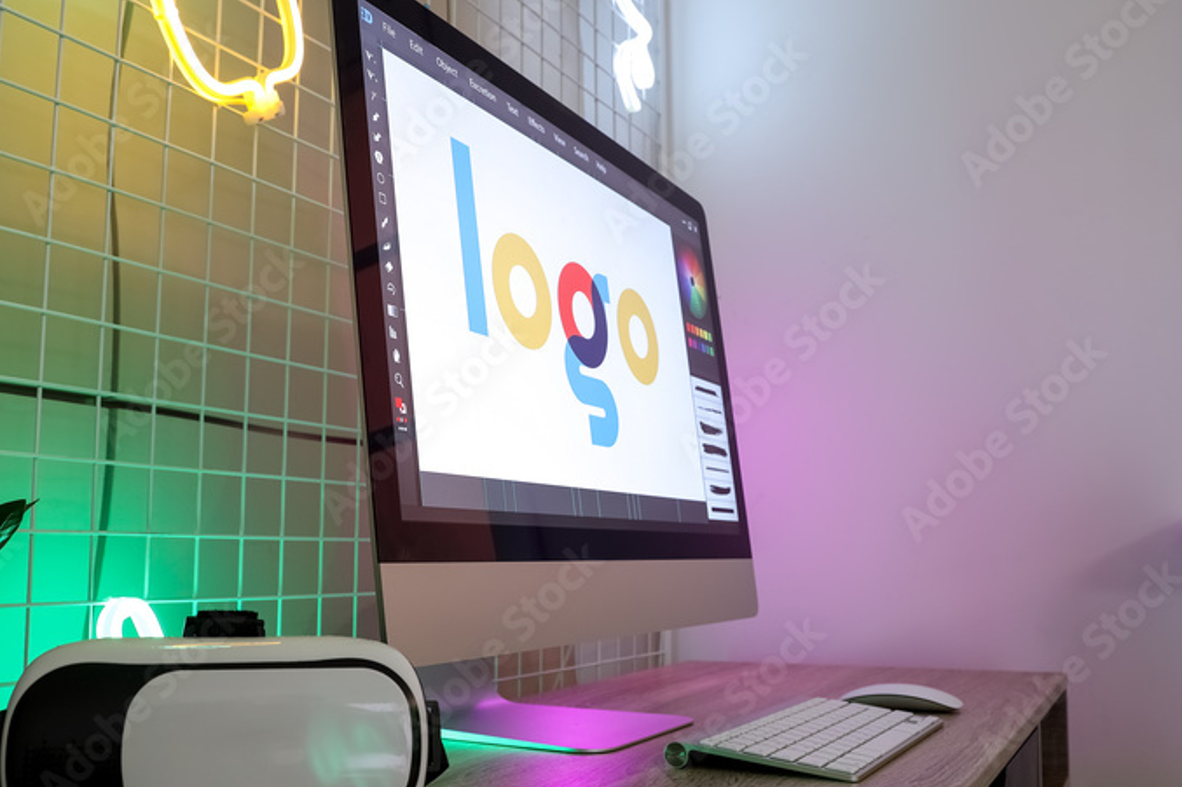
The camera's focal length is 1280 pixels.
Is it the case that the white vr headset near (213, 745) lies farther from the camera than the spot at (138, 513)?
no

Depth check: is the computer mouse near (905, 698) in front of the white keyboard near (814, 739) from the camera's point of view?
no

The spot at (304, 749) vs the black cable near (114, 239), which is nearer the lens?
Going with the spot at (304, 749).

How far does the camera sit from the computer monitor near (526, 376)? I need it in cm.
Maybe 90.1 centimetres.

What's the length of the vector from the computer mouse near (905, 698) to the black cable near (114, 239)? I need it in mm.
About 700 millimetres apart.

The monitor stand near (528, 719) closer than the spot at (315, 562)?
yes

